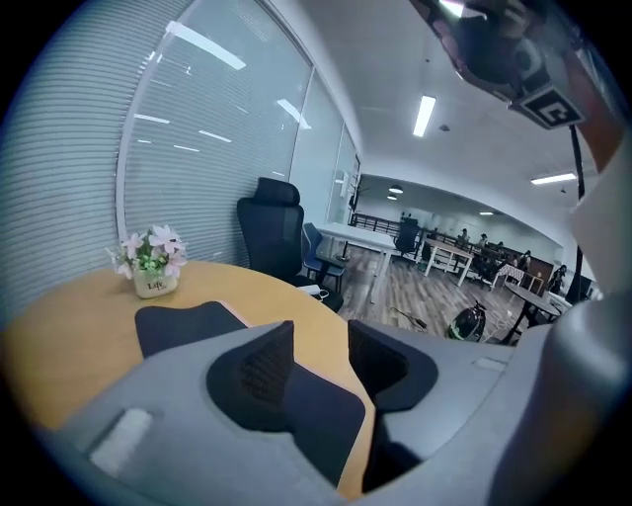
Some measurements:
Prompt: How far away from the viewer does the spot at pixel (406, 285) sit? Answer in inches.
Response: 92.8 in.

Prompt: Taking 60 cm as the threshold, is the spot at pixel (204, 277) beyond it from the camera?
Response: No.

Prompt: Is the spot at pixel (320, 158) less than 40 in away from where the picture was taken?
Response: No.

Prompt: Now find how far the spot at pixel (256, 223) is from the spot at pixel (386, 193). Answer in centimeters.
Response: 456.0 cm.

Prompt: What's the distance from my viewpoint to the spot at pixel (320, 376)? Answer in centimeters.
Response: 21.4 cm.

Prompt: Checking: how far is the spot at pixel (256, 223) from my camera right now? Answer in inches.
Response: 35.1 in.

